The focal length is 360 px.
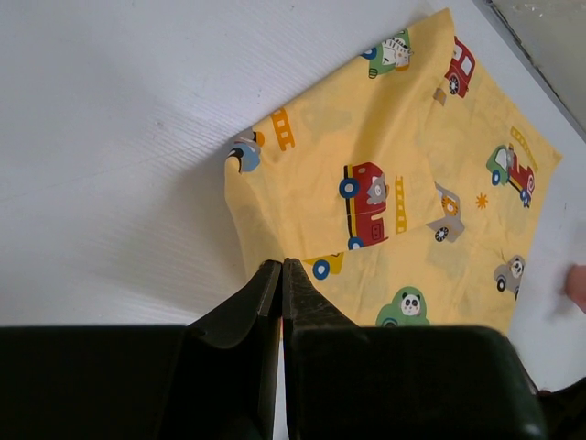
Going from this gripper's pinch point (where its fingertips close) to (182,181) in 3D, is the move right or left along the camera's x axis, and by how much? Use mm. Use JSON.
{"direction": "left", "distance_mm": 74}

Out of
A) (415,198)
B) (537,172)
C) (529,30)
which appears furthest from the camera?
(537,172)

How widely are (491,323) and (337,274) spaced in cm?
27.2

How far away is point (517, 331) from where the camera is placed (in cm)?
50.4

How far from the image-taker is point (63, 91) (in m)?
0.21

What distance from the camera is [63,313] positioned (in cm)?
22.0

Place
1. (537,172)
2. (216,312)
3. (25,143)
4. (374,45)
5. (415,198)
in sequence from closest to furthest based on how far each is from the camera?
(216,312) → (25,143) → (374,45) → (415,198) → (537,172)

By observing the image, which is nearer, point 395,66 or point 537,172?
point 395,66

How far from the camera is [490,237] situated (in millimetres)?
449

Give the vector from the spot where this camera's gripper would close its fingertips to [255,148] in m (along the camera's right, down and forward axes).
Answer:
(-0.023, -0.072, 0.114)

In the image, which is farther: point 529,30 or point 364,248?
point 529,30

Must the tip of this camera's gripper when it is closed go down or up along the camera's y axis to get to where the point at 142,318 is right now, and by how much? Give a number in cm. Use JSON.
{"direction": "down", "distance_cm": 4.8}

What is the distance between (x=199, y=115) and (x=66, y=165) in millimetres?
91

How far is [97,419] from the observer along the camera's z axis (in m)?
0.03

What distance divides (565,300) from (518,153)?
28.0cm

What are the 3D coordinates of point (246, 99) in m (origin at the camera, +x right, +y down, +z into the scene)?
(-0.037, -0.096, 0.272)

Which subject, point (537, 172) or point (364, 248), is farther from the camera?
point (537, 172)

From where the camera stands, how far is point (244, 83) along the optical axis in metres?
0.27

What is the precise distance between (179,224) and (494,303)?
418 mm

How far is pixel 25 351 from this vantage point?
32 millimetres

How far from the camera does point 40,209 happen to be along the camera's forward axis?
21.0cm

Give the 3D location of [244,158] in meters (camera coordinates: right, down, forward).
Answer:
(-0.036, -0.047, 0.254)

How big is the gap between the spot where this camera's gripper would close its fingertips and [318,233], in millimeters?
167

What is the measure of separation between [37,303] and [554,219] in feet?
2.09

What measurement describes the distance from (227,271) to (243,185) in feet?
0.24

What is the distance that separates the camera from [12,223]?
0.668ft

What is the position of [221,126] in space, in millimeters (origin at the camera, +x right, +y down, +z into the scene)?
(-55, -73, 263)
